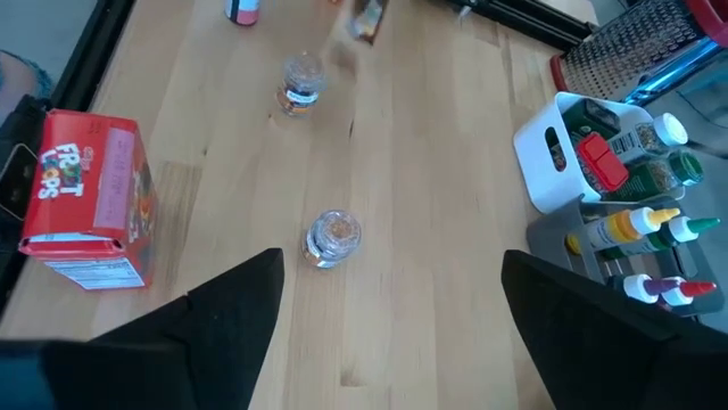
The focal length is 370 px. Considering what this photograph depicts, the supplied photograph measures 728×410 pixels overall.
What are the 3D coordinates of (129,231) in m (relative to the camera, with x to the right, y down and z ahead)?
(-0.123, 0.015, 0.193)

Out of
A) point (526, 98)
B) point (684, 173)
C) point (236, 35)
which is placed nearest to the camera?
point (236, 35)

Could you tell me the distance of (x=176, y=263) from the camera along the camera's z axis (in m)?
0.29

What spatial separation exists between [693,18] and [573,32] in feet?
0.73

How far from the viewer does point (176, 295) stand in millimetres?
286

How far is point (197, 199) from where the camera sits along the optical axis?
12.53 inches

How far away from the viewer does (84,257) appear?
0.592ft

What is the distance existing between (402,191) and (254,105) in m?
0.18

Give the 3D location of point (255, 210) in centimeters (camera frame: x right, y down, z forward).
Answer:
(-9.6, 0.6, 33.4)

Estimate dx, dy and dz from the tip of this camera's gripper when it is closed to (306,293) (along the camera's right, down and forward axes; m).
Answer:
(-0.059, 0.060, 0.215)

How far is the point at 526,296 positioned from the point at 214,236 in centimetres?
27.5

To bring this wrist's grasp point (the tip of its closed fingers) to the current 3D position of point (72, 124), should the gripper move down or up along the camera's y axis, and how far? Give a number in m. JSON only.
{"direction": "up", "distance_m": 0.058}

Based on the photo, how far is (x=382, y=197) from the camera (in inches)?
15.42

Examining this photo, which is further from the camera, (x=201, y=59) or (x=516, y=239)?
(x=516, y=239)

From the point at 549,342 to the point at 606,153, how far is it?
432mm

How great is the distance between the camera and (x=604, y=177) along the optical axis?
416 millimetres

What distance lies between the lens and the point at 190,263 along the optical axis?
298 mm

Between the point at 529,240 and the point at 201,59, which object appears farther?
the point at 529,240

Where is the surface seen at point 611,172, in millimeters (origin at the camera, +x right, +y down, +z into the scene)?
(286, -35, 419)

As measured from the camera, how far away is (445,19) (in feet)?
1.81

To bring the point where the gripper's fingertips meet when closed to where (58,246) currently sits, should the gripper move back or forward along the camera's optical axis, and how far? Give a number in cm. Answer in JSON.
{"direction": "forward", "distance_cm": 5.9}

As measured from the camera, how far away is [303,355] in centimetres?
30.4

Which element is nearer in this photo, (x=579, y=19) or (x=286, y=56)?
(x=286, y=56)

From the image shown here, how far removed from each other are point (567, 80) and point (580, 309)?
0.64 m

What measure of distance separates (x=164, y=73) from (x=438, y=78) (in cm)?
32.9

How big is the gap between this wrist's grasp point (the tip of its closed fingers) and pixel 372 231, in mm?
263

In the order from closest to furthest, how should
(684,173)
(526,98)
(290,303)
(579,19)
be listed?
(290,303)
(684,173)
(526,98)
(579,19)
